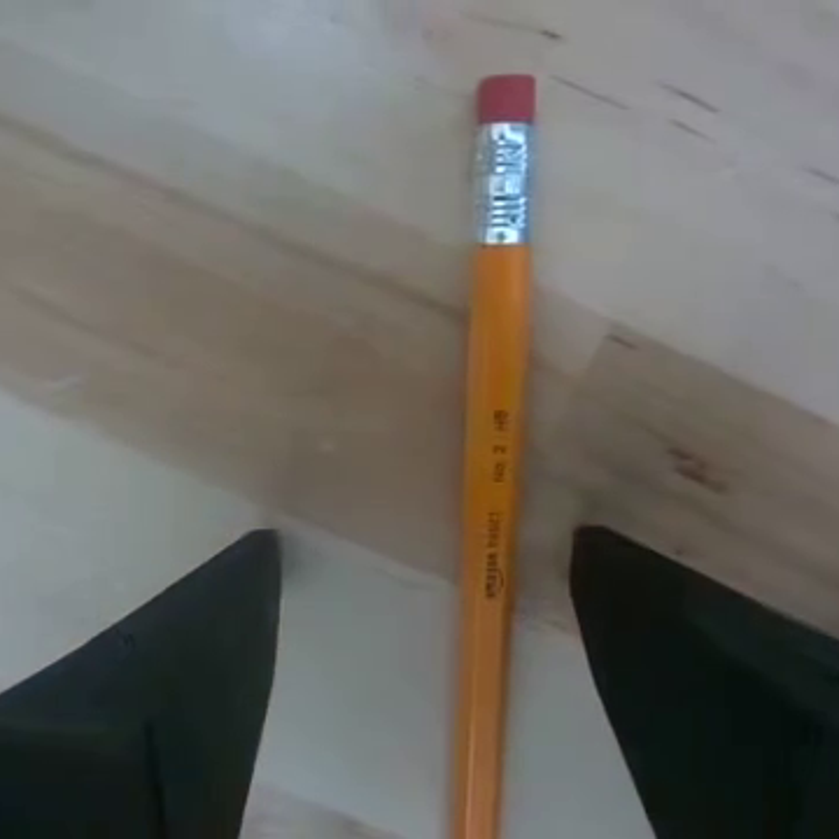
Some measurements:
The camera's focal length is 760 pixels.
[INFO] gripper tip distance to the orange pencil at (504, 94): 62 millimeters.
